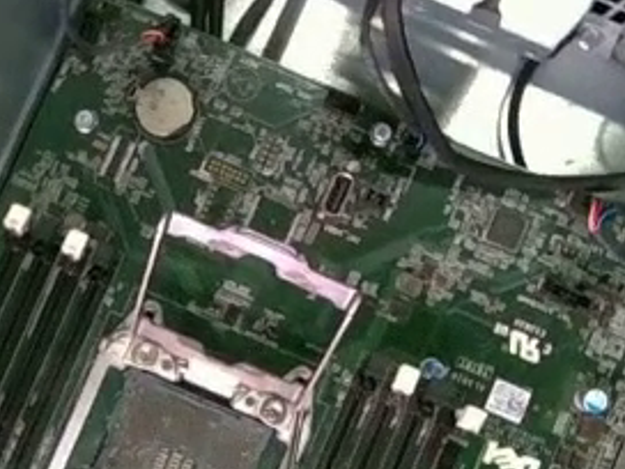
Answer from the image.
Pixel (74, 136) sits 30.8 cm from the camera.
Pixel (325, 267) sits 31.1 cm from the camera.
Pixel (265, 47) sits 33.0 cm from the camera.
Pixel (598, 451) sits 31.2 cm from the camera.
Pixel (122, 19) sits 31.3 cm from the camera.
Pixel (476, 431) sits 29.1 cm from the camera.
